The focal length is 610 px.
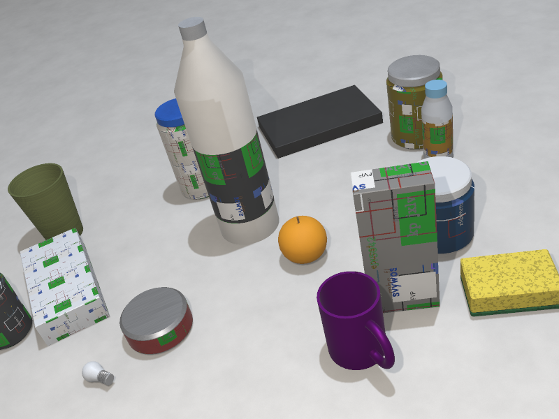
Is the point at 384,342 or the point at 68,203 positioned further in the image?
the point at 68,203

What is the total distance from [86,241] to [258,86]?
489 millimetres

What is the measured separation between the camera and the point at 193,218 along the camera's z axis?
928 millimetres

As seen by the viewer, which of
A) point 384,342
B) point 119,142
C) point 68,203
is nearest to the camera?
point 384,342

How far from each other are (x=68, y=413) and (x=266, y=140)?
559mm

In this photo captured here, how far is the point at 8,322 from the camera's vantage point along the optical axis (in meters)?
0.766

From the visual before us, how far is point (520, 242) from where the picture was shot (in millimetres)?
761

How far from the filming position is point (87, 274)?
32.00 inches

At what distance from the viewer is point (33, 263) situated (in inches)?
33.65

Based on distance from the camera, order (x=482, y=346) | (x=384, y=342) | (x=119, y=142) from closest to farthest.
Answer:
(x=384, y=342) → (x=482, y=346) → (x=119, y=142)

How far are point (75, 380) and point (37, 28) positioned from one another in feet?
4.523

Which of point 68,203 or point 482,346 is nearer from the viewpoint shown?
point 482,346

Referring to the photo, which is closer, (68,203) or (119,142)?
(68,203)

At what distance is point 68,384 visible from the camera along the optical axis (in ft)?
2.375

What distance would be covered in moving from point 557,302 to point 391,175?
24.1 centimetres

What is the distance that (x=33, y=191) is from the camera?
936 millimetres

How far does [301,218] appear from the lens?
0.787 m

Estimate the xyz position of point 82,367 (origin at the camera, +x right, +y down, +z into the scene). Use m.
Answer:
(-0.241, 0.193, 0.740)

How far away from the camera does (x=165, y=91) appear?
4.252 feet

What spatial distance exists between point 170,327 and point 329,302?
0.194 m

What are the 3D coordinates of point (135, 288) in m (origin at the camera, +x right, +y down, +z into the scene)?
(-0.197, 0.108, 0.832)

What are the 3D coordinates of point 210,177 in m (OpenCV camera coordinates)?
(-0.090, -0.042, 0.794)

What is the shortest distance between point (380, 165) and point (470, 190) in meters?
0.231
